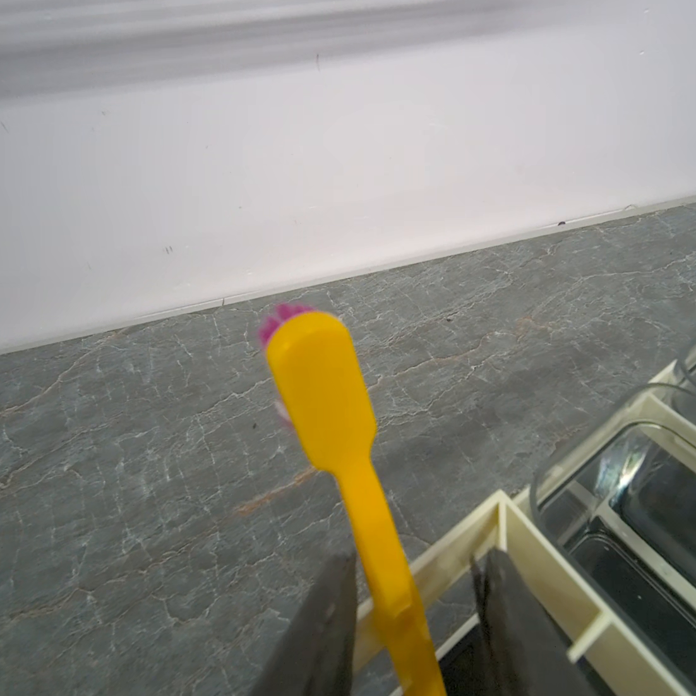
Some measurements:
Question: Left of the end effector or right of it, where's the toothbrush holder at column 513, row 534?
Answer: right

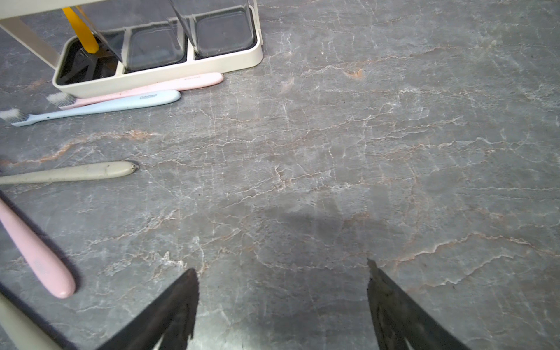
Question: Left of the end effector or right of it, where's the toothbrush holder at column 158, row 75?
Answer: left

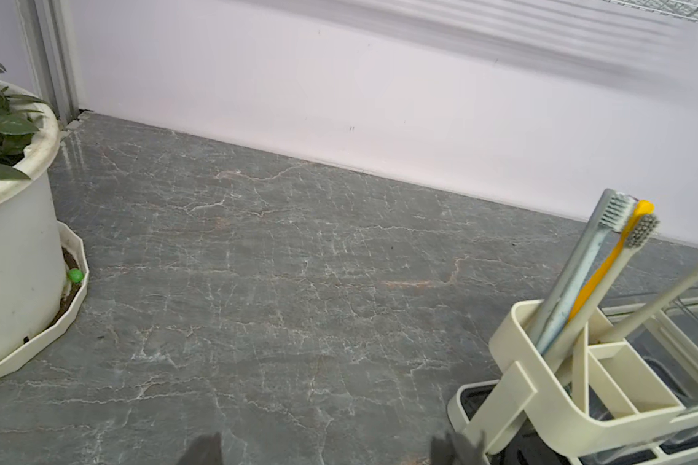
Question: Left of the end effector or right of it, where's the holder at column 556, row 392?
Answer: right

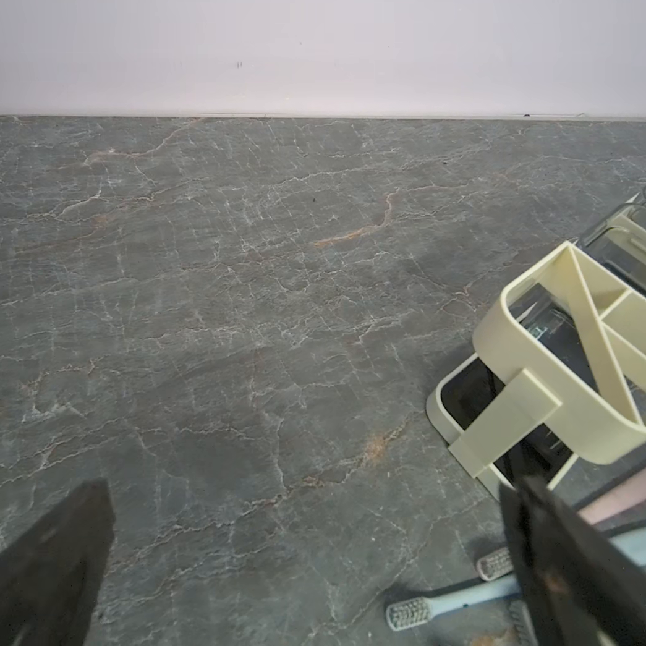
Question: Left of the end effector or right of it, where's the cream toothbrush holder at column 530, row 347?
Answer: right

